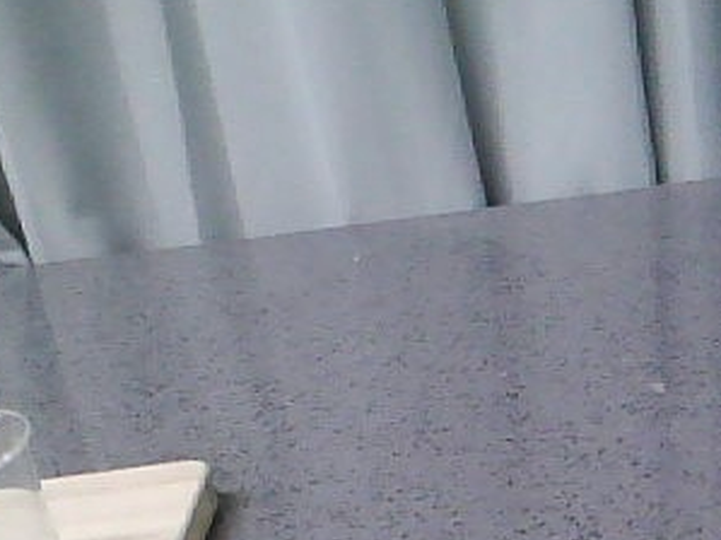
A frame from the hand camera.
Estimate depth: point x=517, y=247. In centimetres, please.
67.4 cm
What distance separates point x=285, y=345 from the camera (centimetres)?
59.7 cm
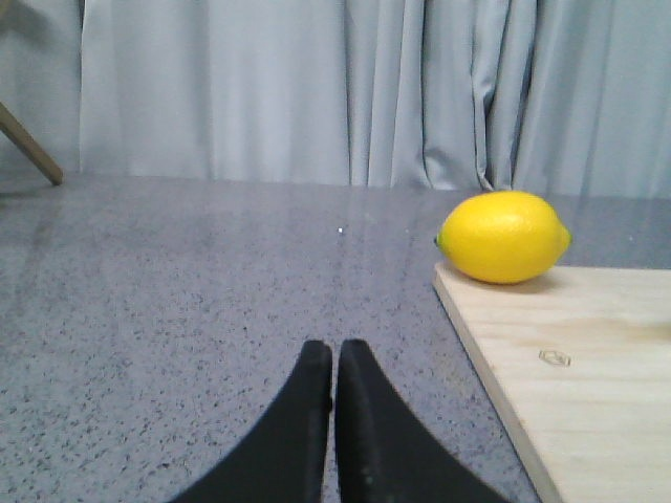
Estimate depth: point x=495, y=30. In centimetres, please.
65.8 cm
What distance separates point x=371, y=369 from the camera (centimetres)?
9.7 cm
